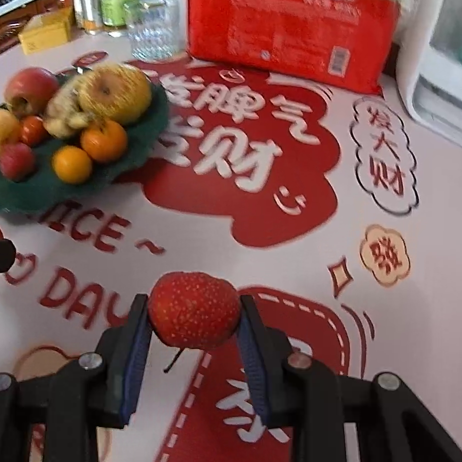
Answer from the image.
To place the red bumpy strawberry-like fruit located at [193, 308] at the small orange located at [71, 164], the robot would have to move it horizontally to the left in the image.
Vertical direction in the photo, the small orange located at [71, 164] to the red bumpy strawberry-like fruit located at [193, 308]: down.
